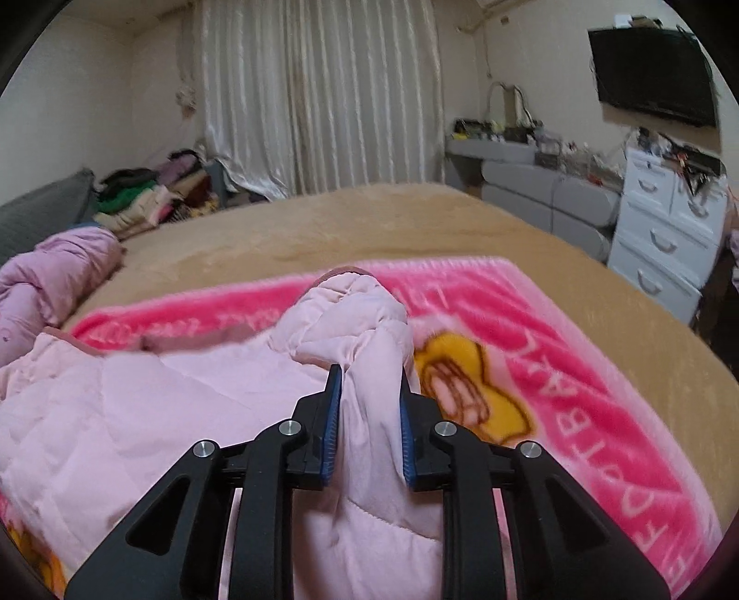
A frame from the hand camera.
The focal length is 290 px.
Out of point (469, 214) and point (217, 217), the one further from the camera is point (217, 217).
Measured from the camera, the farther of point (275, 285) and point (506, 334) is point (275, 285).
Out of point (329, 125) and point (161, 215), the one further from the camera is point (329, 125).
